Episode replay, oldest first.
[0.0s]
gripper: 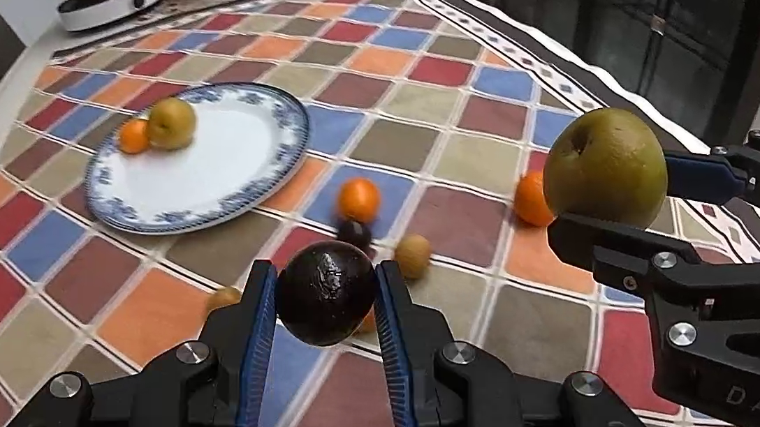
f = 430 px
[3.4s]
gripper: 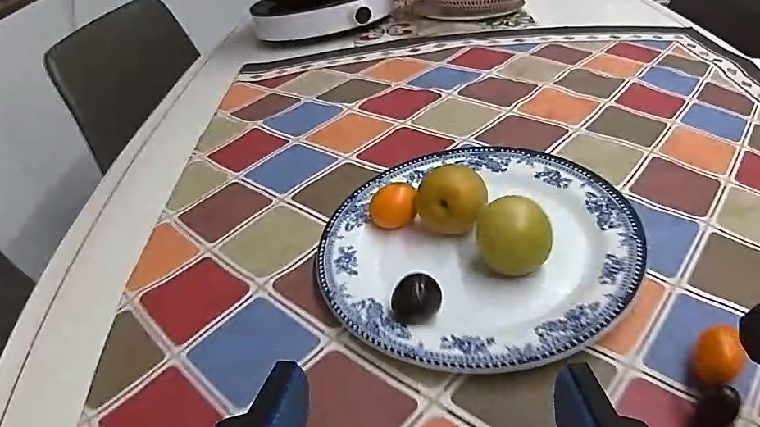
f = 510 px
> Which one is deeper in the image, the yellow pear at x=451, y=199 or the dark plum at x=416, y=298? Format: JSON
{"estimate": "yellow pear"}
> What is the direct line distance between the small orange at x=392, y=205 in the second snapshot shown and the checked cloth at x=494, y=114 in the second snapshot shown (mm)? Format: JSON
{"estimate_mm": 203}
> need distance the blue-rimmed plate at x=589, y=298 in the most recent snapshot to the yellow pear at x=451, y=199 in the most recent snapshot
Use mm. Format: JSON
{"estimate_mm": 109}
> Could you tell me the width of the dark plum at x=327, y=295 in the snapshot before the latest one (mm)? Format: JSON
{"estimate_mm": 25}
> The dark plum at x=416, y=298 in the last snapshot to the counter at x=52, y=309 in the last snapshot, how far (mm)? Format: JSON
{"estimate_mm": 312}
